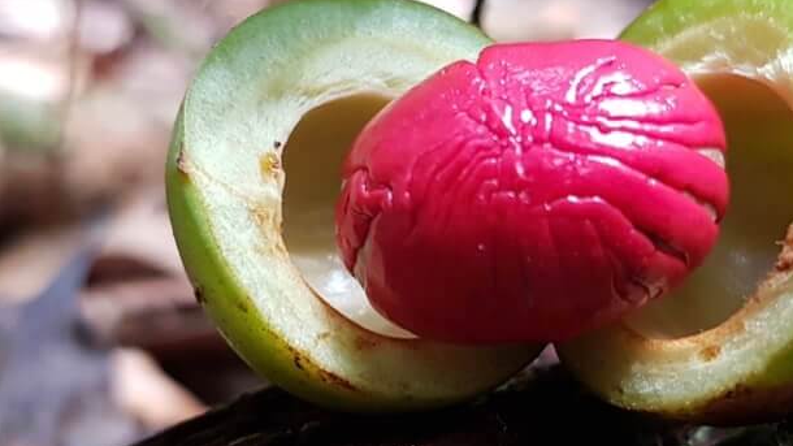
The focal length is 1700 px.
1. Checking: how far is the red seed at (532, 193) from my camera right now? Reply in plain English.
Looking through the camera, the red seed at (532, 193) is about 124 mm away.
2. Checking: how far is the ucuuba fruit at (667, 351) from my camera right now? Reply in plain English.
Looking through the camera, the ucuuba fruit at (667, 351) is about 133 mm away.
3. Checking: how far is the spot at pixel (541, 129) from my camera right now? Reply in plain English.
Looking through the camera, the spot at pixel (541, 129) is about 125 mm away.
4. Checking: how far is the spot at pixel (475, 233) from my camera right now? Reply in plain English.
Looking through the camera, the spot at pixel (475, 233) is about 124 mm away.
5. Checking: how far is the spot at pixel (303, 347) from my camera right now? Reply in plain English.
Looking through the camera, the spot at pixel (303, 347) is about 131 mm away.
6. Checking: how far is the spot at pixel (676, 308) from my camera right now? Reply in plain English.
Looking through the camera, the spot at pixel (676, 308) is about 146 mm away.
